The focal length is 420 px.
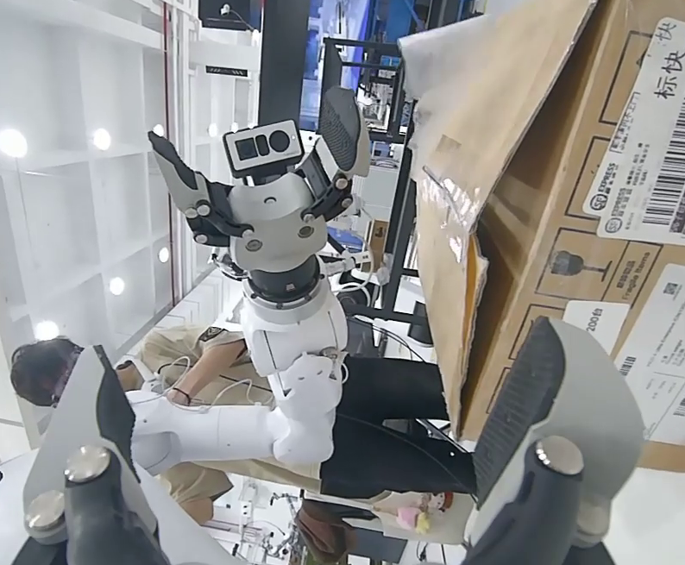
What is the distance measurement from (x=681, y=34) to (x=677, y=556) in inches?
12.11

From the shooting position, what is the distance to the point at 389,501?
1.260 meters

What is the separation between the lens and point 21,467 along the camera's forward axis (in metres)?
0.469

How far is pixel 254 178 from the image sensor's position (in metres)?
0.362

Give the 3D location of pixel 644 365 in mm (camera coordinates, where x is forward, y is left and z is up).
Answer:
(226, -165, -47)

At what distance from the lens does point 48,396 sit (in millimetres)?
1293

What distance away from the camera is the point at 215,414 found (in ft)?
2.298

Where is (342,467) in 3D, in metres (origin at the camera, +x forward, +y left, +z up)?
(1.022, 0.002, -0.468)

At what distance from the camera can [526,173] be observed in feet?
0.712

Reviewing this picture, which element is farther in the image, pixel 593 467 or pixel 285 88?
pixel 285 88

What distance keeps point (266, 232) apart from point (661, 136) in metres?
0.230

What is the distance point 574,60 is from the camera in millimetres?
181

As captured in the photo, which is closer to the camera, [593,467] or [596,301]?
[593,467]

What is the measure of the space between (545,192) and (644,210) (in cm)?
4.5

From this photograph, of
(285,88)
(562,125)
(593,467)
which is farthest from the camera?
(285,88)

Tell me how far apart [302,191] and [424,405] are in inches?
34.97

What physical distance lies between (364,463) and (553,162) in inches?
38.04

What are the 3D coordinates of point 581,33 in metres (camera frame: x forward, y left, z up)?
(0.176, -0.101, 0.105)

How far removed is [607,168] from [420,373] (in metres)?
0.951

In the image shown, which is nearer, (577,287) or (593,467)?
(593,467)

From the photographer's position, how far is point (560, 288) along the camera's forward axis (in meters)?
0.212

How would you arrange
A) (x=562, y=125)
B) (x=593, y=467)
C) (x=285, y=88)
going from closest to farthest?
(x=593, y=467) < (x=562, y=125) < (x=285, y=88)

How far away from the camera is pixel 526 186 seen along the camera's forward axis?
216mm
